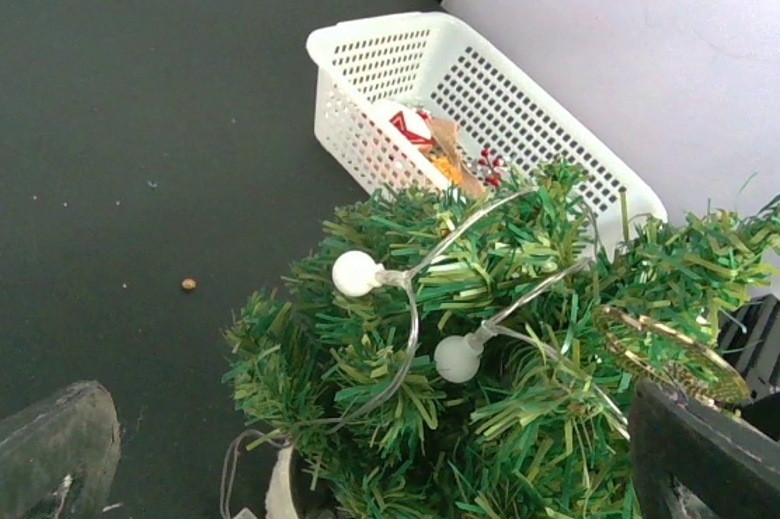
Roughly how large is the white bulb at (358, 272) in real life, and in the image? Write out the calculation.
Real size ≈ 1.5 cm
Edge pixels: (358, 251), (358, 296)
Apparent size = 296 − 251 = 45 px
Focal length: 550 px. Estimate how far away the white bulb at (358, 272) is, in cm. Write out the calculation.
Distance from the camera = focal length × real size ÷ apparent size = 550 × 1.5 ÷ 45 = 18.3 cm
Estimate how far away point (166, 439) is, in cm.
33.7
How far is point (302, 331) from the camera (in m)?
0.218
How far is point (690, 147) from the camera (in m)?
0.806
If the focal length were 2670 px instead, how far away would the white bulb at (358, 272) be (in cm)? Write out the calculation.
Distance from the camera = focal length × real size ÷ apparent size = 2670 × 1.5 ÷ 45 = 89.0 cm
